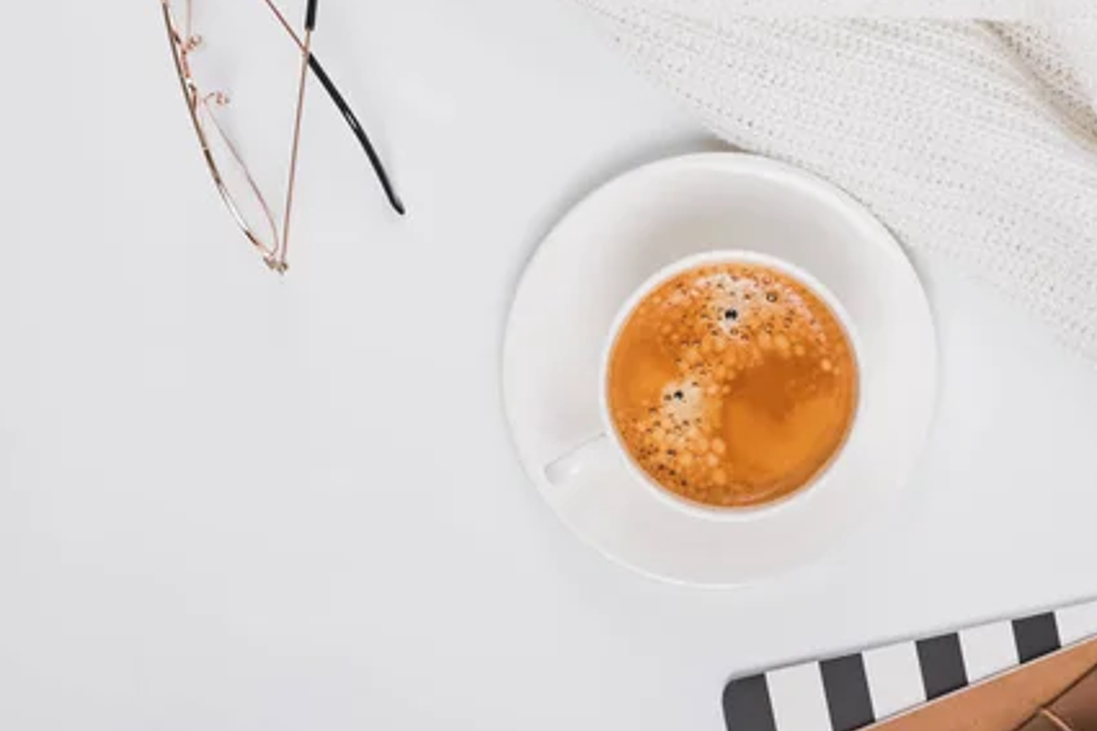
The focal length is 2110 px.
**Question:** Give the 3D distance separating the white saucer at (656, 241) and the spot at pixel (814, 388). Reply in plain English.
**Answer:** 72 millimetres or so.

**Question:** Camera-to-white coffee cup range? Reply in plain English.
**Answer:** Around 676 millimetres.

**Question:** Need depth of the white saucer from the camera. Reply in plain English.
**Answer:** The white saucer sits about 706 millimetres away.

**Question:** How far is the spot at pixel (437, 40) from me, looking through this camera? Reply in plain English.
**Answer:** The camera is 709 millimetres from the spot at pixel (437, 40).

